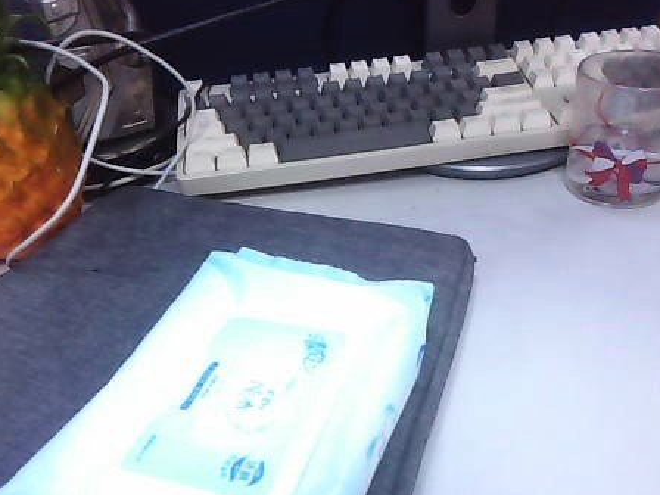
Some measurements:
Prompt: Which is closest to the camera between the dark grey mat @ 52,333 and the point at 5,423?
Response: The point at 5,423

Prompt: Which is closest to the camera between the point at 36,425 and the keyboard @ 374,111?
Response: The point at 36,425

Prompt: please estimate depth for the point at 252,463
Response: Approximately 23.5 cm

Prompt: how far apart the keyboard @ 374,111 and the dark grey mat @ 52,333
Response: Approximately 30.0 cm

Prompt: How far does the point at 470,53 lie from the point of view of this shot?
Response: Approximately 60.2 cm

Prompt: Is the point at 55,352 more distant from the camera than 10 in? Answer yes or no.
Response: Yes

